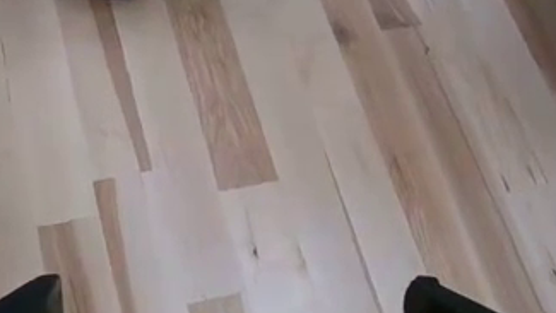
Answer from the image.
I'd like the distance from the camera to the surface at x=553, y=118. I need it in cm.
51.1 centimetres
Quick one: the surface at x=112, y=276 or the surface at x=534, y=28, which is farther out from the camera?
the surface at x=534, y=28
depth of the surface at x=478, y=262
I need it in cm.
43.3 centimetres
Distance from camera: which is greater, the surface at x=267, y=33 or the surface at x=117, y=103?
the surface at x=267, y=33
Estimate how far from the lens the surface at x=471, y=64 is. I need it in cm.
51.5 centimetres
